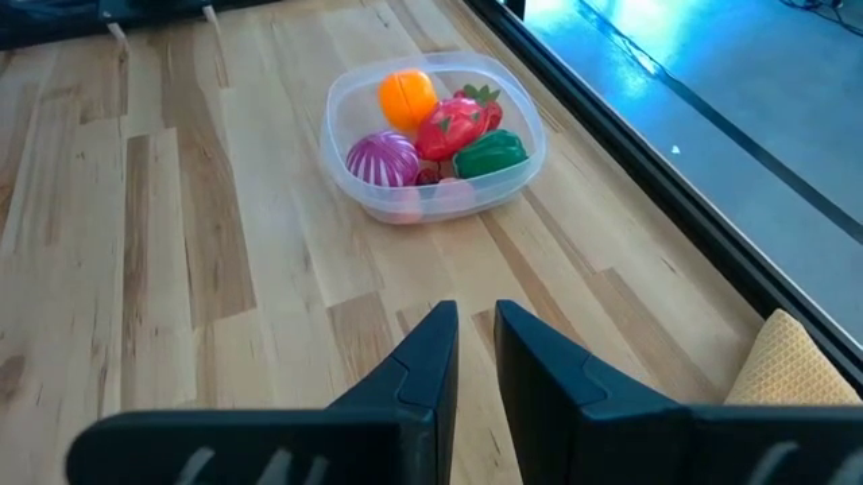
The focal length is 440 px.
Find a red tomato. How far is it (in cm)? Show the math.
Location: (453, 125)
Edge pixels: (417, 149), (479, 104)
Apparent span = sqrt((479 - 417)^2 + (149 - 104)^2) = 77 px
Real span: about 6.2 cm
Distance from the camera = focal length * real span / apparent span = 440 * 6.2 / 77 = 35.4 cm
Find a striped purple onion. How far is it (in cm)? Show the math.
Location: (382, 155)
Edge pixels: (347, 158), (417, 158)
Apparent span = 417 - 347 = 70 px
Real span: about 5.6 cm
Distance from the camera = focal length * real span / apparent span = 440 * 5.6 / 70 = 35.2 cm
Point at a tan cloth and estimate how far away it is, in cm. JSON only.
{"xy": [789, 376], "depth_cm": 24.8}
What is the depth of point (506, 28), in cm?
50.5
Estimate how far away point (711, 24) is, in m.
2.31
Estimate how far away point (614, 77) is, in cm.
203.9
